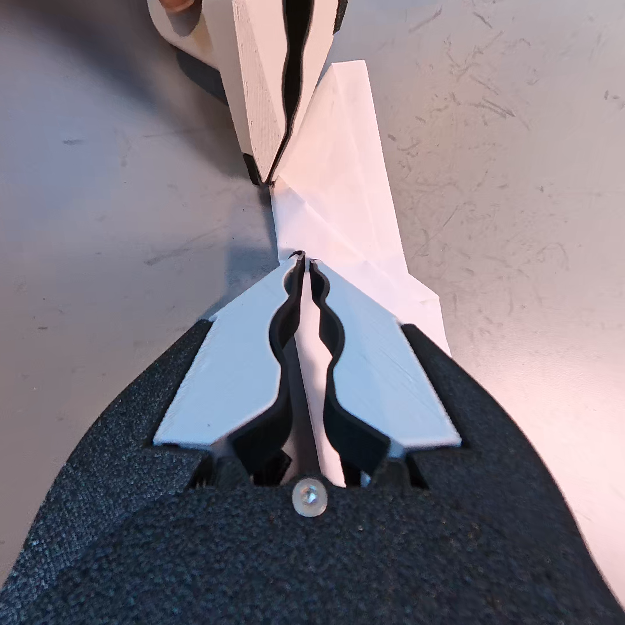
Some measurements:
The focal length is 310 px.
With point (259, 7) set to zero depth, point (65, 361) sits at 42 mm.
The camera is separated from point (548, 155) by 184 mm.
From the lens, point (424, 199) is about 167 mm away.
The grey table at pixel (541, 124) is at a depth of 184 mm.
